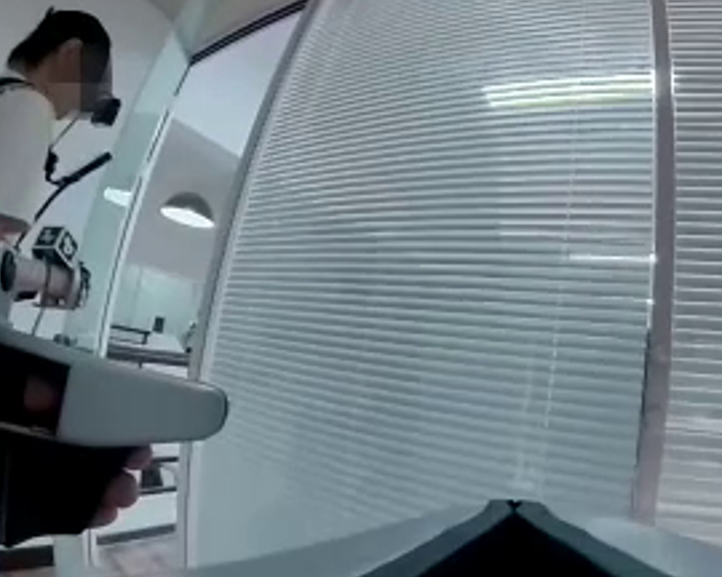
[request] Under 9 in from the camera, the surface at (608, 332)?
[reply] no
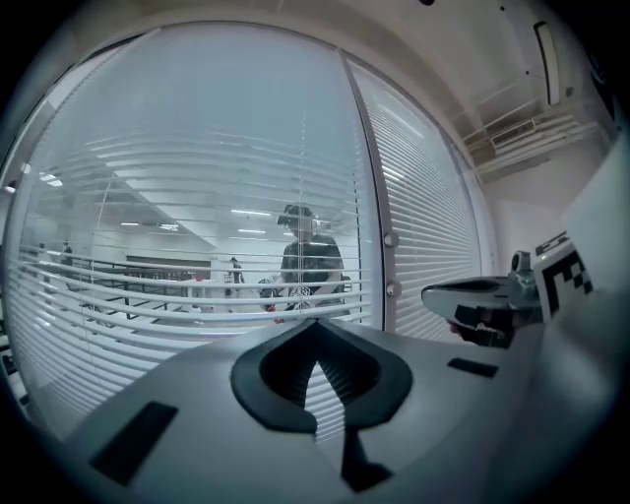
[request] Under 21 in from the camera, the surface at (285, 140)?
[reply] yes
